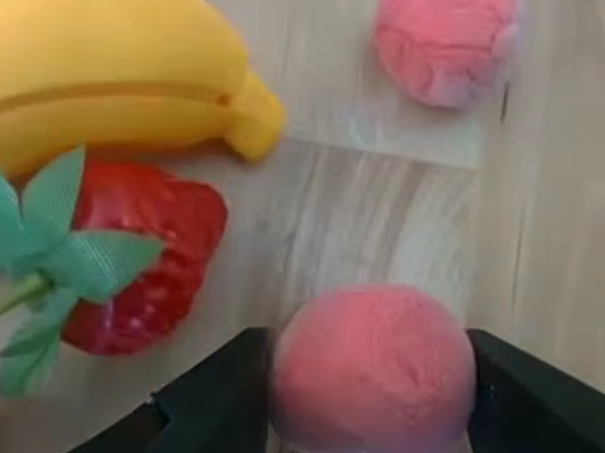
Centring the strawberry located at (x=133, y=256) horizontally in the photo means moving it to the right.
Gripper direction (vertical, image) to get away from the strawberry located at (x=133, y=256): down.
